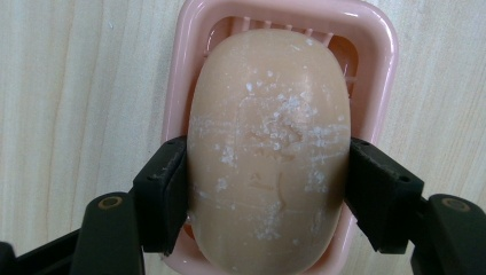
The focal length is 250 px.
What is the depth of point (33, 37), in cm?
11.9
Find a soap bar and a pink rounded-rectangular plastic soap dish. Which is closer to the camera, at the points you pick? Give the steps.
Soap bar: at (268, 134), depth ~ 7.3 cm
Pink rounded-rectangular plastic soap dish: at (345, 23), depth ~ 9.7 cm
Compare the depths: 7.3 < 9.7
Closer: soap bar
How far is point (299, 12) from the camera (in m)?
0.097
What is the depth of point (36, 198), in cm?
13.3
